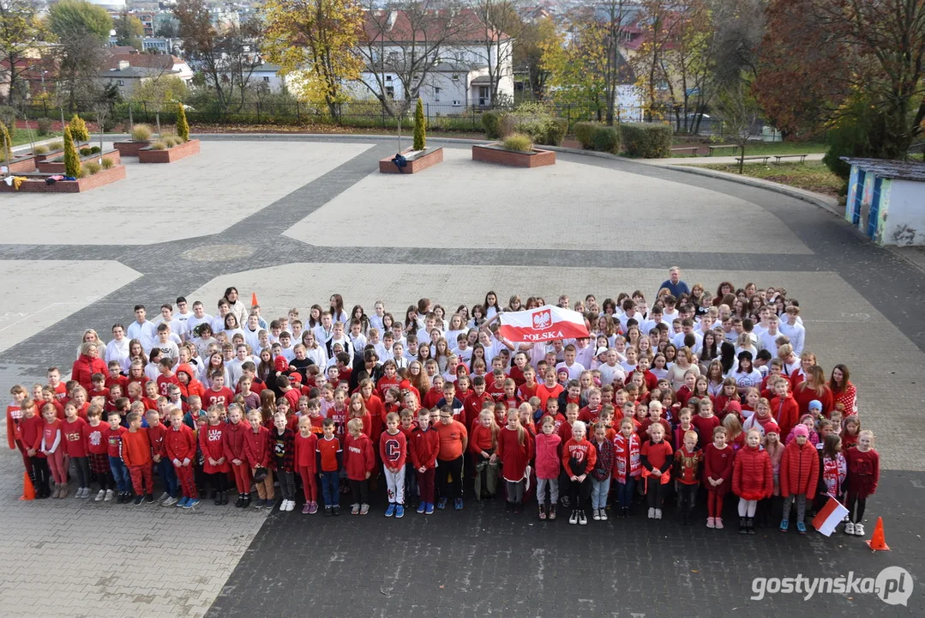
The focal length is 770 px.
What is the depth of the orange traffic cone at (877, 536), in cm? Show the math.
Endpoints: (878, 517), (887, 550)
Actual size ≈ 33.4 cm
Size in the image = √((887 - 878)² + (550 - 517)²) = 34 px
Depth = focal length · actual size / size in the image = 770 · 33.4 / 34 = 756.4 cm
